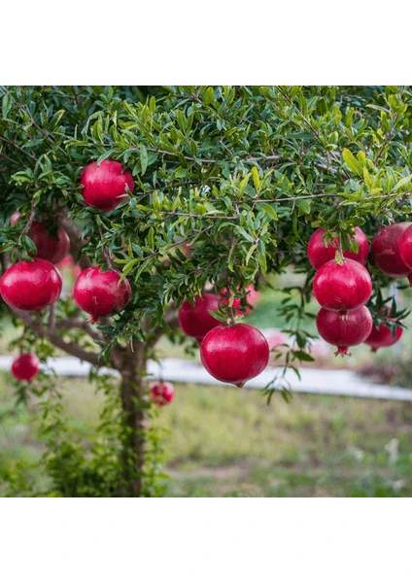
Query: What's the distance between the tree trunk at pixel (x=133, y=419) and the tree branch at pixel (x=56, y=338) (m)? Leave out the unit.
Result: 0.29
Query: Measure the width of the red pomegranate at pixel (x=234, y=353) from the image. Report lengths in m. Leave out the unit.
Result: 0.10
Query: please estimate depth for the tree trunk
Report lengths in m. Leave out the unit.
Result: 2.42
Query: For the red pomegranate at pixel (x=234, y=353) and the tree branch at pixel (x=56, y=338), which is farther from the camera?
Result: tree branch
